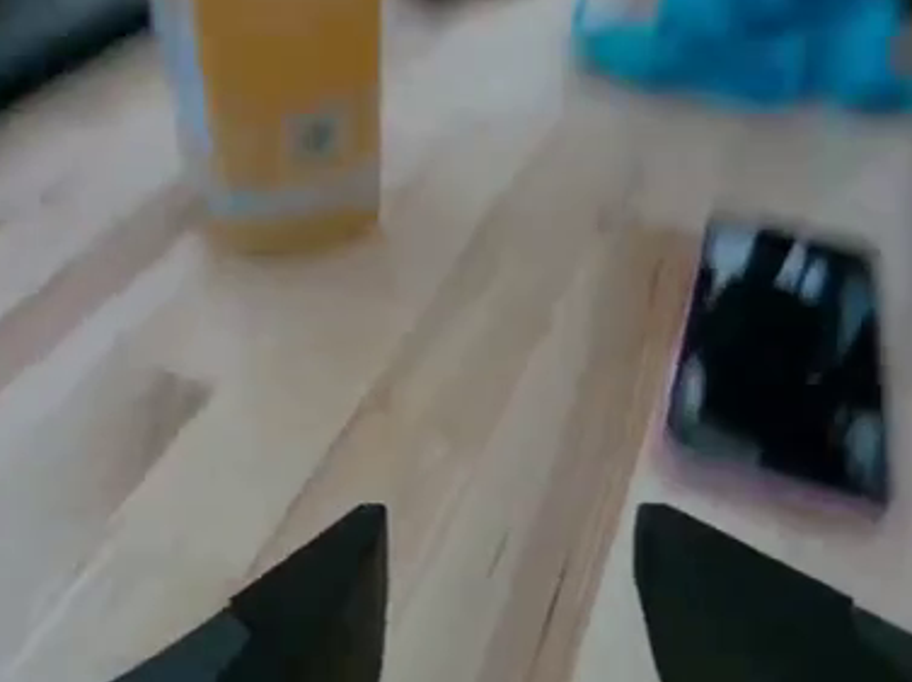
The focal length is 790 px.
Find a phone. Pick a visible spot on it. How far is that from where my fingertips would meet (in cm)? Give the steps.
Where the fingertips would meet: pixel (514, 536), depth ≈ 11.0 cm
Phone: pixel (777, 405), depth ≈ 28.0 cm
Ahead = object depth - fingertip depth = 28.0 - 11.0 = 17.0 cm
Right of the fingertips ≈ 11.0 cm
Down from the fingertips ≈ -1.7 cm
Total distance = √(ahead² + right² + down²) = √(17.0² + 11.0² + (-1.7)²) = 20.3 cm
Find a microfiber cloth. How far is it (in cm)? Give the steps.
Location: (765, 35)
Edge pixels: (574, 36), (893, 36)
Apparent span = 893 - 574 = 319 px
True span ≈ 19.5 cm
Distance = focal length · true span / apparent span = 790 · 19.5 / 319 = 48.3 cm
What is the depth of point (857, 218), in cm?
38.0
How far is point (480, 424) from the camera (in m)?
0.273
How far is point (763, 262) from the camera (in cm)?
34.3
